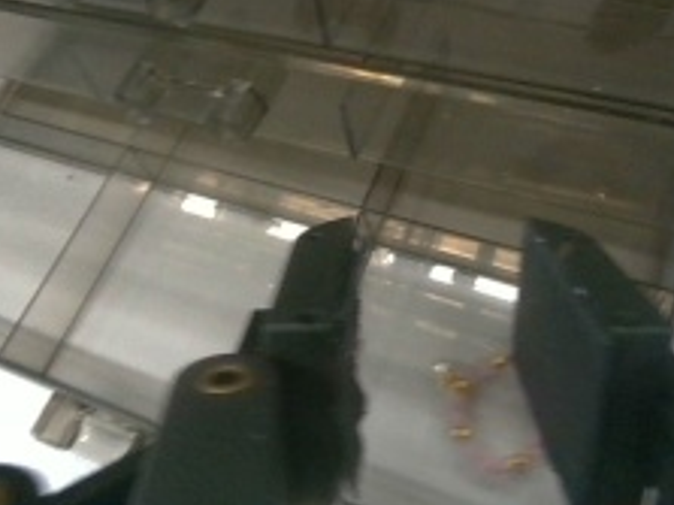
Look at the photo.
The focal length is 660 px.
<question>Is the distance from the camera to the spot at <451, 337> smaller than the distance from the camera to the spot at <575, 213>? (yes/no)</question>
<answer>no</answer>
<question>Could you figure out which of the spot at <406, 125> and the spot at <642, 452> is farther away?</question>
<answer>the spot at <406, 125></answer>
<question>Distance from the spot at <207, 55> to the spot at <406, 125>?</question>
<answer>about 4.4 cm</answer>
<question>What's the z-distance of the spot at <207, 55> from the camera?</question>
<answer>about 13.7 cm</answer>
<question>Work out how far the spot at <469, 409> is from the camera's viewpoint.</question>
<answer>about 15.7 cm</answer>
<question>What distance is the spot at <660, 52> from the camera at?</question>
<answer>about 9.5 cm</answer>
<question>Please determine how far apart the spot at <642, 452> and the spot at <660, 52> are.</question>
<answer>about 6.0 cm</answer>
